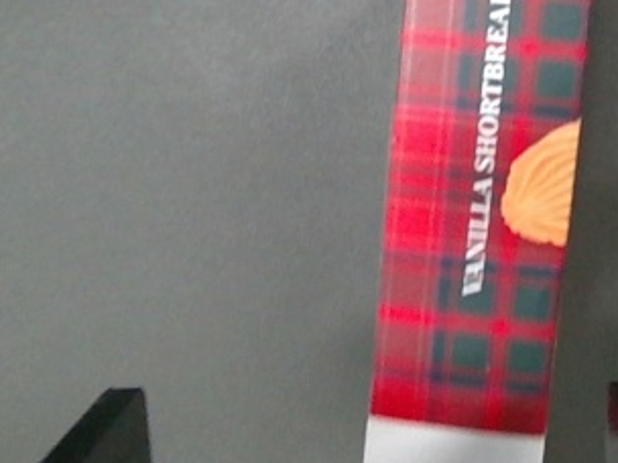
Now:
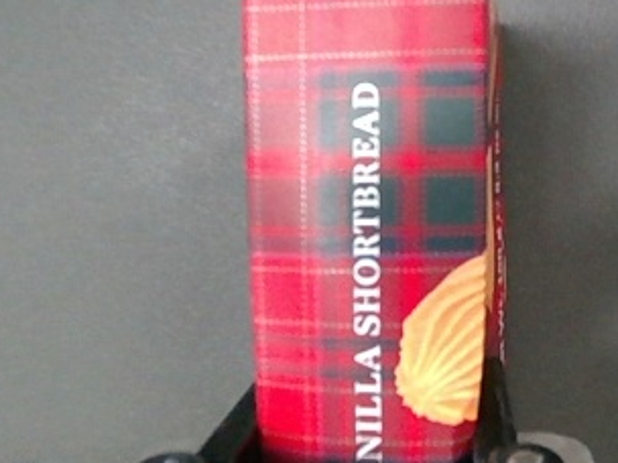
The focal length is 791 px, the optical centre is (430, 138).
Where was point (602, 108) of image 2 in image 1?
[598, 12]
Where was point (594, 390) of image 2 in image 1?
[582, 250]
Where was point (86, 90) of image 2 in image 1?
out of view
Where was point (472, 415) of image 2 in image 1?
moved
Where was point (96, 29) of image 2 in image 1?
out of view
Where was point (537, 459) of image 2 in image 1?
on the gripper
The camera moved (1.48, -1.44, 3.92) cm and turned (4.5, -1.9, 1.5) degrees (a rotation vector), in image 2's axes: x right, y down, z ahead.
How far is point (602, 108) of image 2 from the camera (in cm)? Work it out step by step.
Same point in image 1: (598, 12)
Lens distortion: small
Without the rotation = (598, 12) rotated by (-4.5, 1.9, -1.5) degrees = (621, 70)
Disparity in y = 70 - 108 = -38 px
Pixels from centre = 70 - 138 = -68 px
Depth = (focal length * move down - pixels from centre * move ahead) / disparity = (791 * (-1.44) - (-68) * 3.92) / (-38) = (-1139.04 - (-266.56)) / (-38) = -872.48 / (-38) = 23.0 cm
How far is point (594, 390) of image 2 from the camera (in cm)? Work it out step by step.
Same point in image 1: (582, 250)
Lens distortion: small
Without the rotation = (582, 250) rotated by (-4.5, 1.9, -1.5) degrees = (616, 311)
Disparity in y = 311 - 390 = -79 px
Pixels from centre = 311 - 138 = 173 px
Depth = (focal length * move down - pixels from centre * move ahead) / disparity = (791 * (-1.44) - 173 * 3.92) / (-79) = (-1139.04 - 678.16) / (-79) = -1817.2 / (-79) = 23.0 cm
